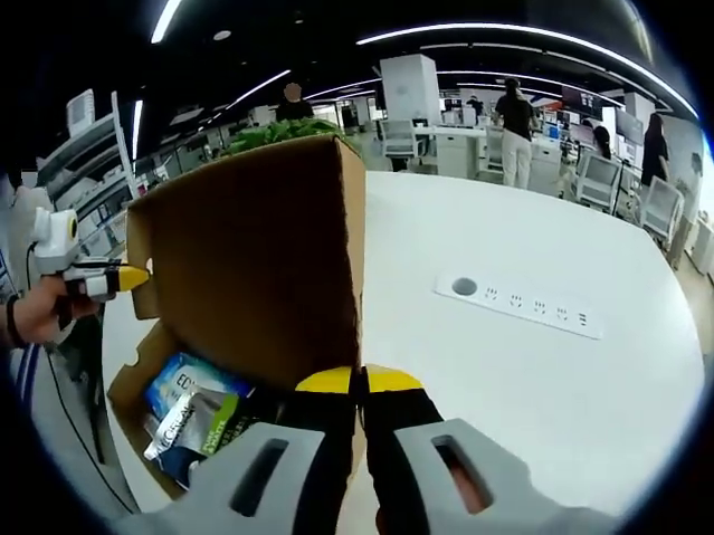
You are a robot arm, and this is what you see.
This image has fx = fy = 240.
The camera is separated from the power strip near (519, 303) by 0.29 metres.
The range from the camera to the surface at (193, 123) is 3.91 metres.
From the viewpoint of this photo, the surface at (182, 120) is 3.60 metres away.
